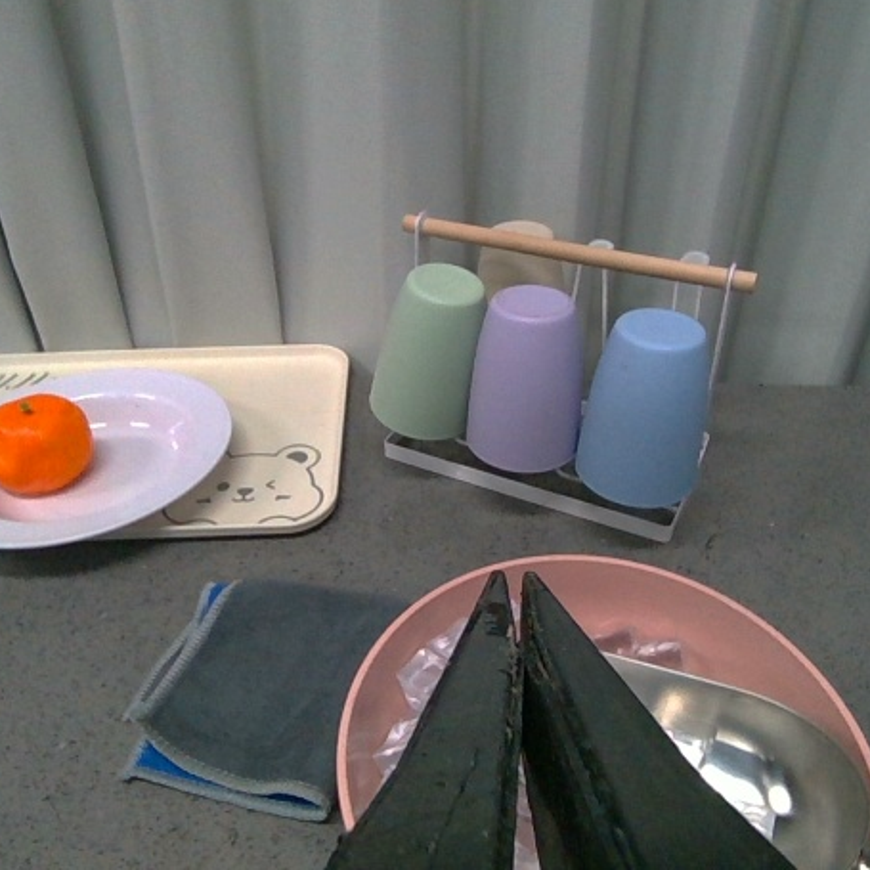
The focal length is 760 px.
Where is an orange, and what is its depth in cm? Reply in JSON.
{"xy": [37, 444], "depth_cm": 53.6}
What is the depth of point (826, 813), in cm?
25.9
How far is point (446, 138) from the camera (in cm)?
62.6
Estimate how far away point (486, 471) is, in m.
0.58
